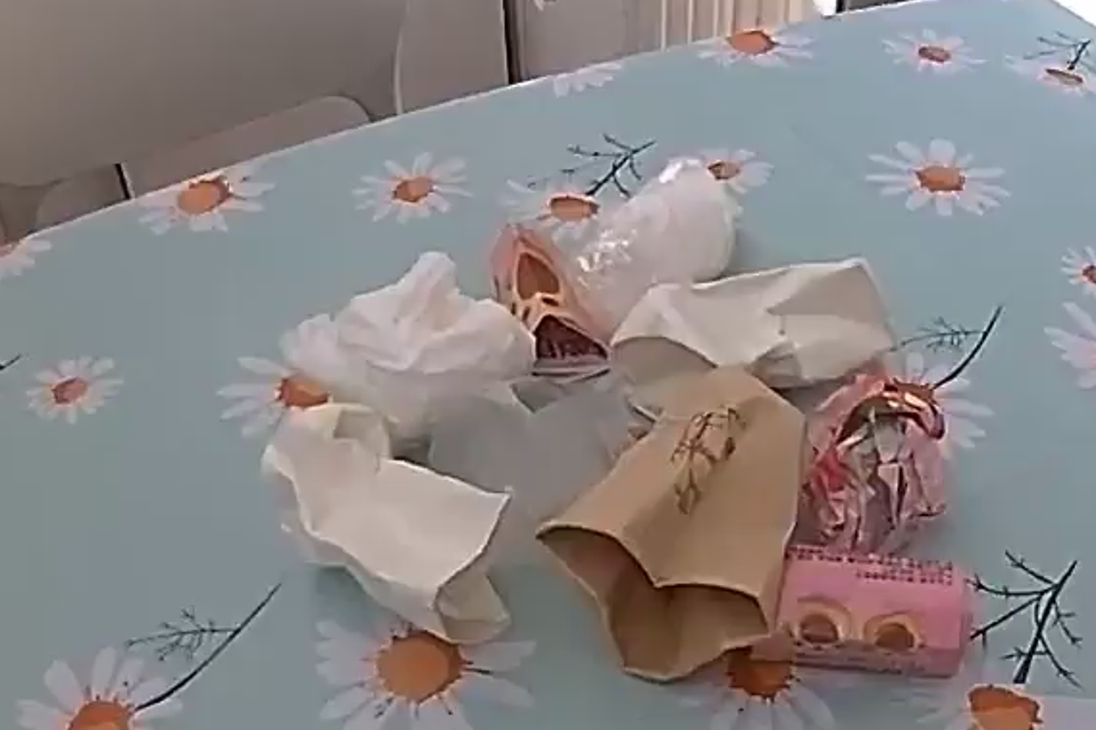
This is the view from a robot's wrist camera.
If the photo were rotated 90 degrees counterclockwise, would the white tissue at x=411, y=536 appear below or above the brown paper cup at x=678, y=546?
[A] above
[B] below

B

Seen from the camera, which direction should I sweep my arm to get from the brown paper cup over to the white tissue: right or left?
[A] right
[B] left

B

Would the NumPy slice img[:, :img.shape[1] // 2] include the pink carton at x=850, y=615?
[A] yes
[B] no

B

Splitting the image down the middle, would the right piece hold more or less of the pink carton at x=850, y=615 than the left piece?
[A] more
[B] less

A

